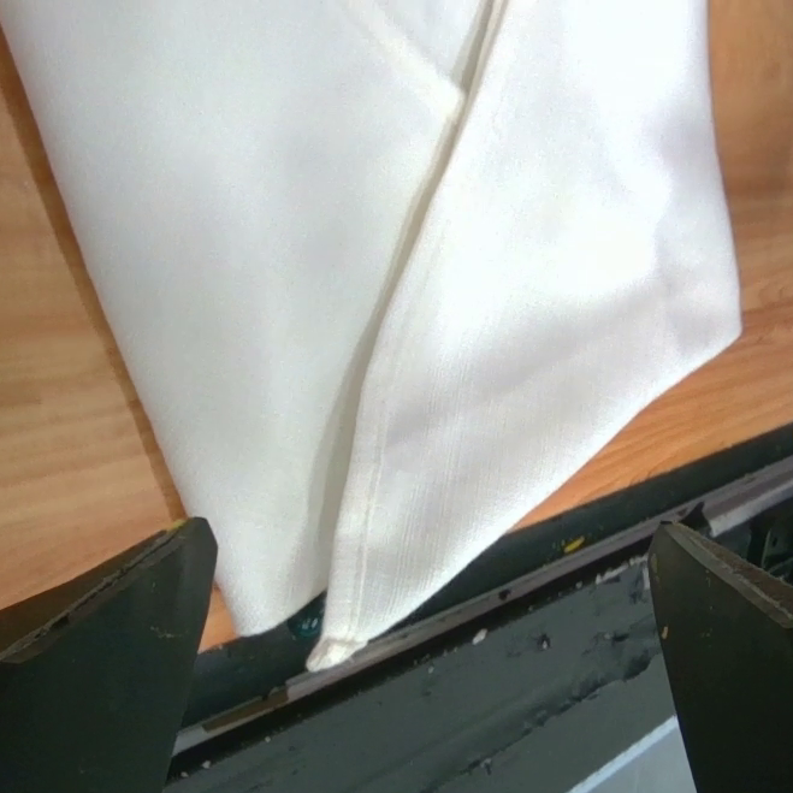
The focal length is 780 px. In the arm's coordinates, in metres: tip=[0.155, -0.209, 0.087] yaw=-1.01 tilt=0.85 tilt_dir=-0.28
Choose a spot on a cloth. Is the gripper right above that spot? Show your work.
Cloth: at (394, 184)
Going straight down, the gripper lands at: (248, 437)
Error right in the picture: about 0.049 m
Error up in the picture: about 0.061 m
Picture right, in the arm's axes = (cos(yaw), sin(yaw)) = (cos(-1.01), sin(-1.01)) = (0.532, -0.847)
Picture up, in the arm's axes = (-sin(yaw), cos(yaw)) = (0.847, 0.532)
Move = error right * picture right + error up * picture up = 0.049 * (0.532, -0.847) + 0.061 * (0.847, 0.532) = (0.078, -0.009) m
Target = tip + move = (0.155, -0.209) + (0.078, -0.009) = (0.233, -0.218) m
Length of the move = sqrt(0.078^2 + (-0.009)^2) = 0.079 m
Lined up (within 0.02 m)? 0.079 >= 0.02, so no
